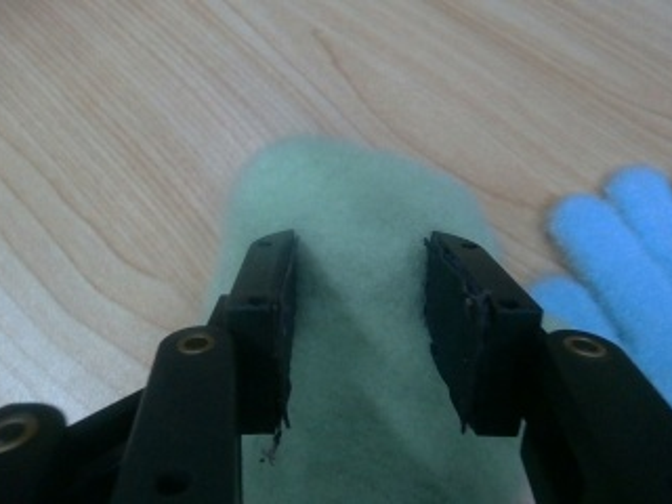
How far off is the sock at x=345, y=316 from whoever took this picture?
3.6 in

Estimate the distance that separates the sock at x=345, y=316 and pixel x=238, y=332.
1.2 in

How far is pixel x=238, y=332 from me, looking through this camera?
2.5 in

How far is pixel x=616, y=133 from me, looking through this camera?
5.9 in

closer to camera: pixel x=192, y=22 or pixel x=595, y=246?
Pixel x=595, y=246

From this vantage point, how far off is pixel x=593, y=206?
5.1 in

